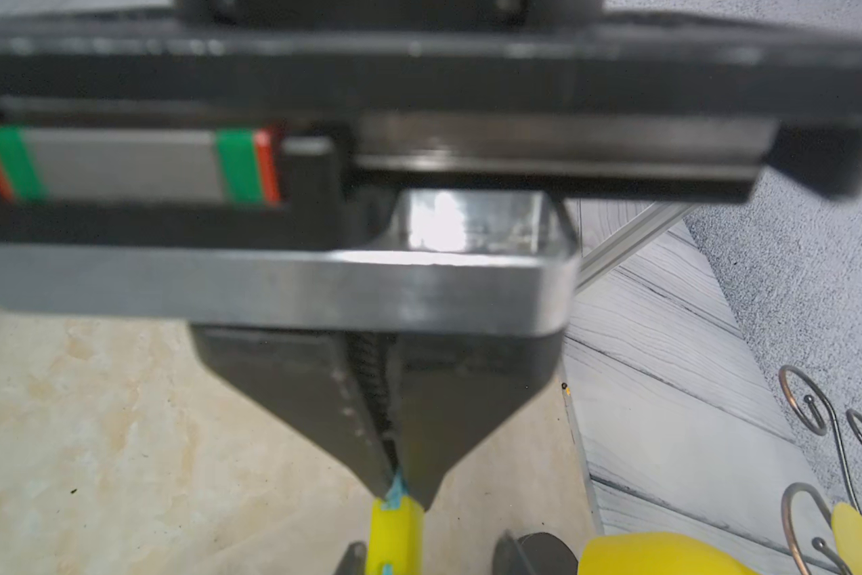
Query: What's the spacing between the jaw tips and the yellow slider at x=393, y=539?
Result: 0.011 m
